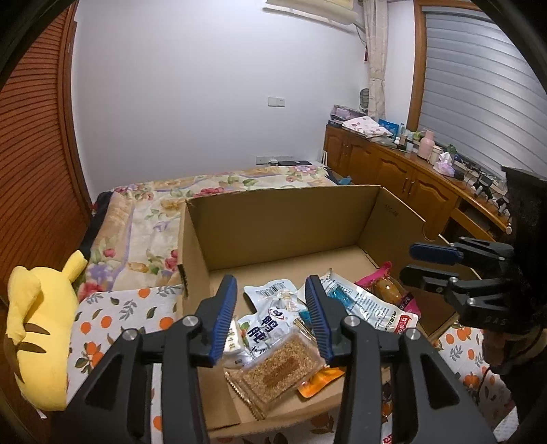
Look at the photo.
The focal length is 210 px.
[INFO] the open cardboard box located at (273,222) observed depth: 29.0 centimetres.
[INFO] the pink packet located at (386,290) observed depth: 25.7 centimetres.
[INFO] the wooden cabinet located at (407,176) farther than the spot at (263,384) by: 107.8 centimetres.
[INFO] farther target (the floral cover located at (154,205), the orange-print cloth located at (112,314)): The floral cover.
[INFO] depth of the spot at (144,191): 99.8 centimetres.
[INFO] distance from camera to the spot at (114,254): 56.7 centimetres.
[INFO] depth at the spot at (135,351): 5.3 centimetres.
